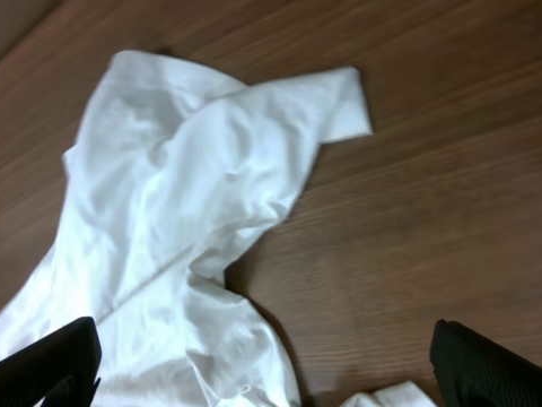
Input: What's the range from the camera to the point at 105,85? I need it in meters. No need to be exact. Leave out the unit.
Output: 0.31
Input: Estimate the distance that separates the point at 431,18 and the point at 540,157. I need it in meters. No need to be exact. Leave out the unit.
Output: 0.10
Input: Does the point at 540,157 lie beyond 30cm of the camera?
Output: Nope.
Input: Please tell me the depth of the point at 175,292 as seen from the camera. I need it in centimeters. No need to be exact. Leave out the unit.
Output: 31
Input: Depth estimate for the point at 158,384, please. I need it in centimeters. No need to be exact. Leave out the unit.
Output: 33
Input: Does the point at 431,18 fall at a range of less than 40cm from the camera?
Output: Yep.
